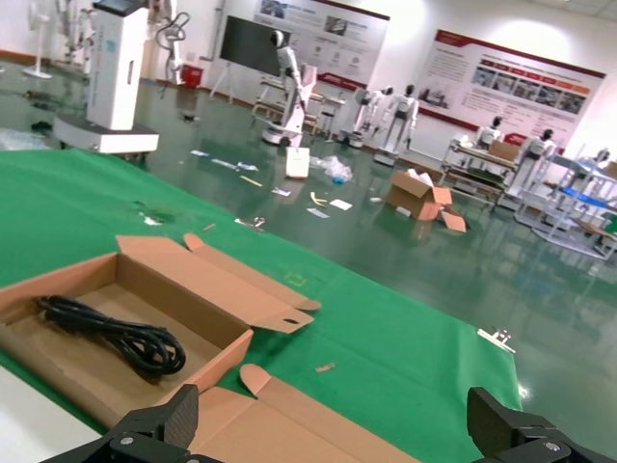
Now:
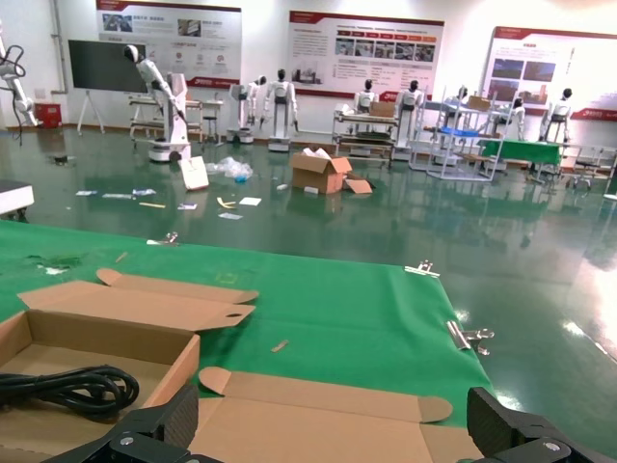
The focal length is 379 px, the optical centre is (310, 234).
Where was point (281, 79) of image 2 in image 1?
[407, 94]
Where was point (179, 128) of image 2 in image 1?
[297, 117]
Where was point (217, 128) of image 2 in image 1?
[331, 126]
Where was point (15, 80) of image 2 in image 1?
[175, 42]
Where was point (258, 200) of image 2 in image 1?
[349, 205]
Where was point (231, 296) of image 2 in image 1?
[294, 300]
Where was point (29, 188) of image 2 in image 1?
[156, 136]
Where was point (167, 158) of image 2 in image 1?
[277, 141]
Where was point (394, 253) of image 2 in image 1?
[469, 300]
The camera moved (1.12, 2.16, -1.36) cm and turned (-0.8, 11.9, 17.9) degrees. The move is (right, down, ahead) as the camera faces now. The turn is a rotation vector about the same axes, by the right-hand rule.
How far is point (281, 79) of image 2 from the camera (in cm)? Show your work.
Same point in image 1: (407, 94)
Lens distortion: small
Without the rotation = (407, 94) rotated by (0.8, -11.9, -17.9) degrees = (280, 80)
Parallax in x = 280 - 281 = -1 px, too small to triangulate
Estimated depth ≈ 587.4 cm
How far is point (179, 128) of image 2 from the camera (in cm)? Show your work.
Same point in image 1: (297, 117)
Lens distortion: small
Without the rotation = (297, 117) rotated by (0.8, -11.9, -17.9) degrees = (179, 129)
Parallax in y = 129 - 128 = 1 px, too small to triangulate
Estimated depth ≈ 534.6 cm
